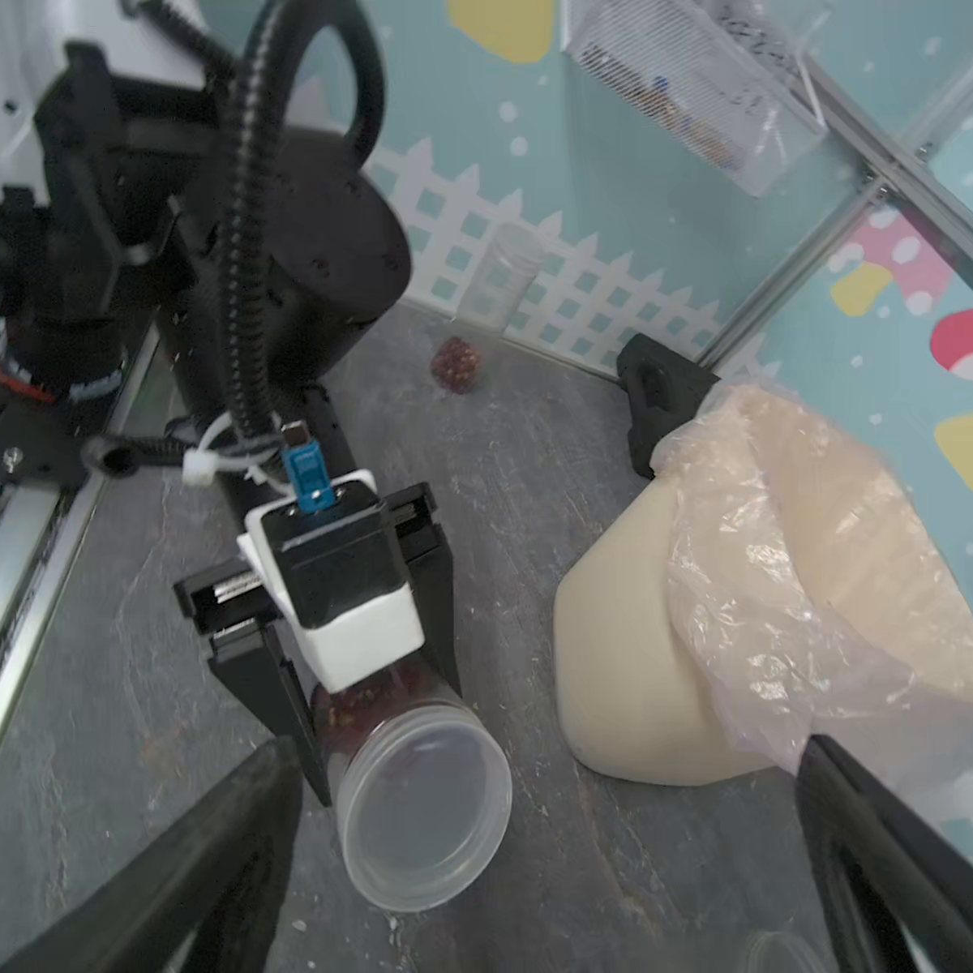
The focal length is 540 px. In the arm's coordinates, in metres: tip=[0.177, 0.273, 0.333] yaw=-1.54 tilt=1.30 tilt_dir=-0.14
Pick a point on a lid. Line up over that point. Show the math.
Lid: at (425, 813)
Going straight down, the gripper lands at: (368, 892)
Gap right in the picture ≈ 0.012 m
Gap up in the picture ≈ 0.019 m
Picture right, in the arm's axes = (cos(yaw), sin(yaw)) = (cos(-1.54), sin(-1.54)) = (0.031, -1.000)
Picture up, in the arm's axes = (-sin(yaw), cos(yaw)) = (1.000, 0.031)
Move = gap right × picture right + gap up × picture up = 0.012 × (0.031, -1.000) + 0.019 × (1.000, 0.031) = (0.019, -0.011) m
Target = tip + move = (0.177, 0.273) + (0.019, -0.011) = (0.196, 0.262) m
Distance to move = √(0.019² + (-0.011)²) = 0.022 m
Lined up before moving (within 0.02 m)? 0.022 ≥ 0.02, so no
